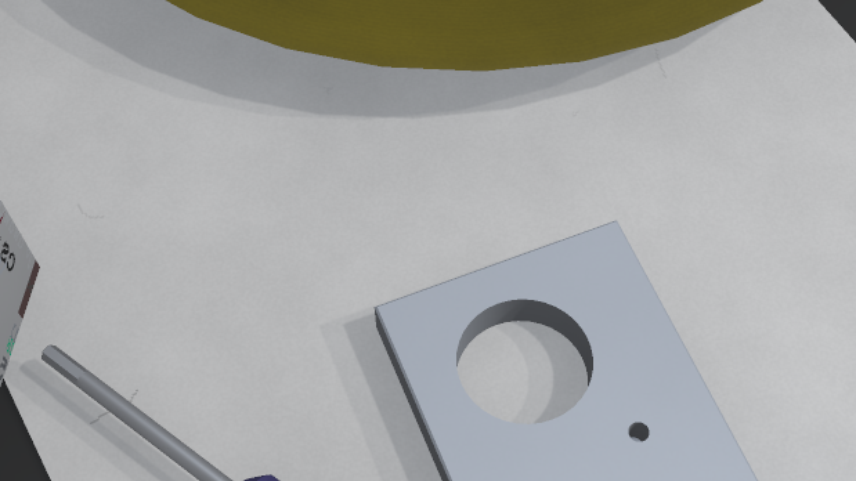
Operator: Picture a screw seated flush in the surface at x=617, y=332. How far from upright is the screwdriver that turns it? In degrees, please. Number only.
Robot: 0
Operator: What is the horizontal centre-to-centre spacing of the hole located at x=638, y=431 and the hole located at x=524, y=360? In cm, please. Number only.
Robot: 3
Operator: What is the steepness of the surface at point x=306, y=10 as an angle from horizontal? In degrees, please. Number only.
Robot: 19
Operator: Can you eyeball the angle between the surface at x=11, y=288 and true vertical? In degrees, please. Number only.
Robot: 0
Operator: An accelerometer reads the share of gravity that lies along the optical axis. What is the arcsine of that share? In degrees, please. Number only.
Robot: 60
